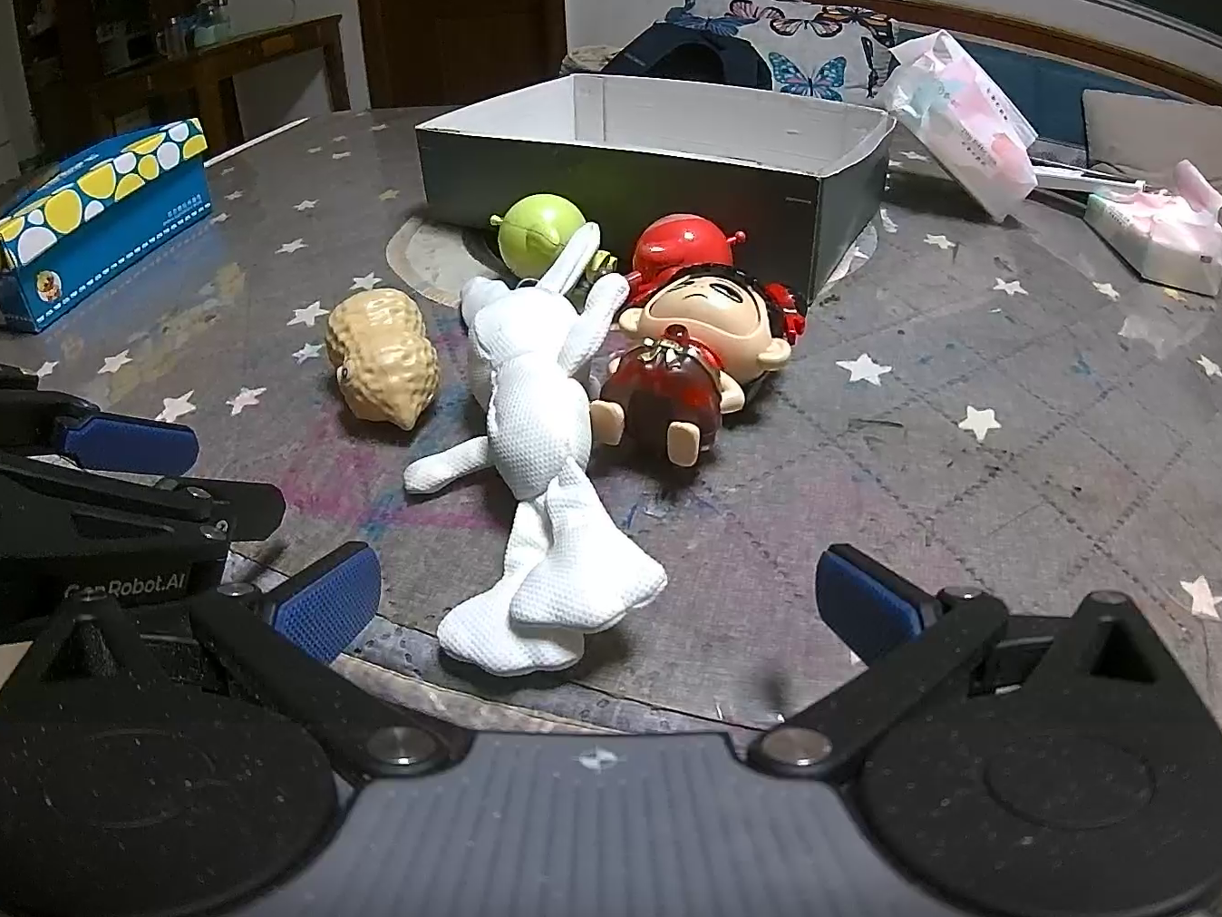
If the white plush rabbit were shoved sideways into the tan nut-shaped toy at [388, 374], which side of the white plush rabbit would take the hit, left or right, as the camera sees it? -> left
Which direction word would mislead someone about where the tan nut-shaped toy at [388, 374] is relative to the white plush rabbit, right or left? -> right
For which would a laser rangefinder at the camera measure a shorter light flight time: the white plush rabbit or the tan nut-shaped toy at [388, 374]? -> the white plush rabbit
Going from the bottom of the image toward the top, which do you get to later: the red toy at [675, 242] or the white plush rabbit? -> the red toy
